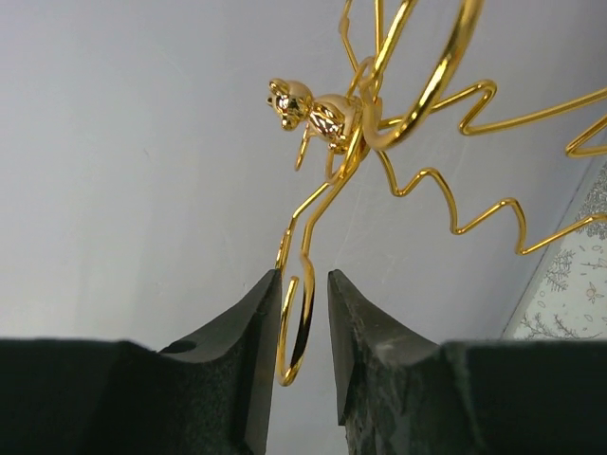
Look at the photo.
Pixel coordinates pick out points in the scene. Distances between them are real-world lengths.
Q1. Distance between the spot at (447,190) and the spot at (192,75) please
A1. 30.0 cm

Q2. Give me the depth of the spot at (568,135).
A2. 40.8 cm

Q3. Can you tell how far the spot at (447,190) is from the camera?
A3. 42.3 cm

Q4. What's the depth to the spot at (192,75)?
A4. 36.5 cm

Q5. Camera distance of the spot at (475,75)?
A5. 38.5 cm

Q6. Now determine: the spot at (528,304) or the spot at (403,344), which is farther from the camera?
A6. The spot at (528,304)

Q7. I want to know how far the spot at (475,75) is from the spot at (403,344).
A7. 39.4 cm

Q8. Distance between the spot at (528,304) and the spot at (568,135) please
A8. 19.5 cm

